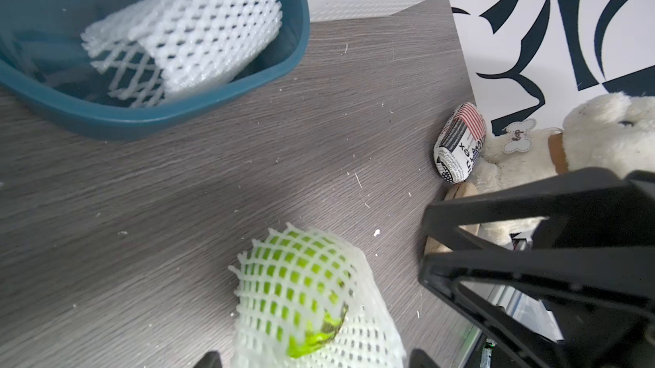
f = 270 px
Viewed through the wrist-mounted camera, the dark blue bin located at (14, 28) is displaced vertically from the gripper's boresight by 10.6 centimeters up.
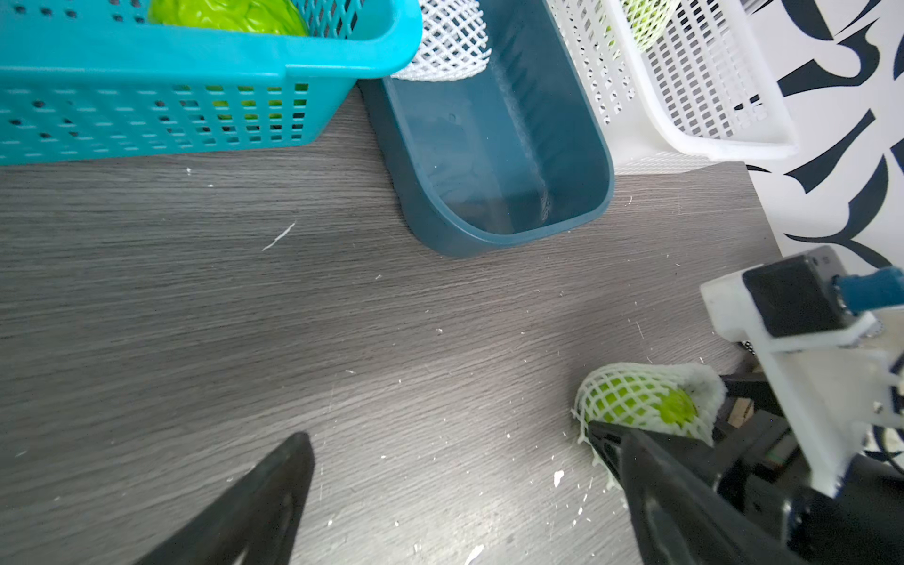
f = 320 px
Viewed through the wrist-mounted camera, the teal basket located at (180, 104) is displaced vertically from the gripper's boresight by 8.7 centimeters up.
